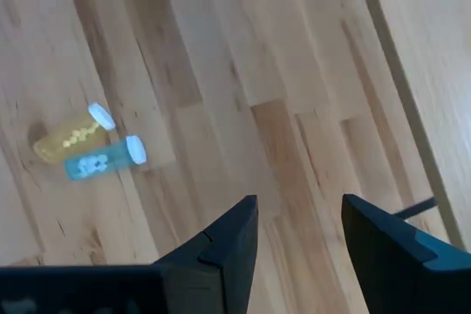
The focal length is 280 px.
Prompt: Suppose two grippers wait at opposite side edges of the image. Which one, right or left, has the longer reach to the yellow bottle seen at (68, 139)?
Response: right

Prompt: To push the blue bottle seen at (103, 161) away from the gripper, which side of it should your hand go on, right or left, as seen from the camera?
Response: right

